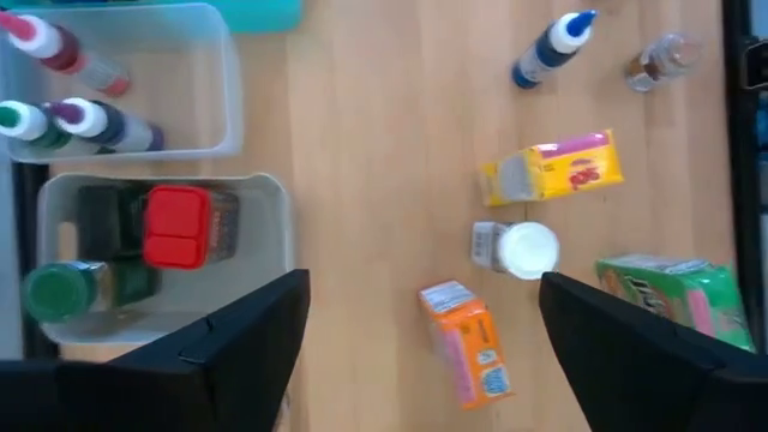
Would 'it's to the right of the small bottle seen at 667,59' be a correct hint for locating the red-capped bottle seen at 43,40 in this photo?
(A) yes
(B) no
(B) no
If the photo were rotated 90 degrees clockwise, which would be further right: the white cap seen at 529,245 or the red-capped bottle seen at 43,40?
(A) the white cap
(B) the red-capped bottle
(B) the red-capped bottle
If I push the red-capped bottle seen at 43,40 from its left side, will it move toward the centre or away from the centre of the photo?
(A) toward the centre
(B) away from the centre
(A) toward the centre
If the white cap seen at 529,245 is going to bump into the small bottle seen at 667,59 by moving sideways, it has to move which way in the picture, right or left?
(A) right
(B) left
(A) right
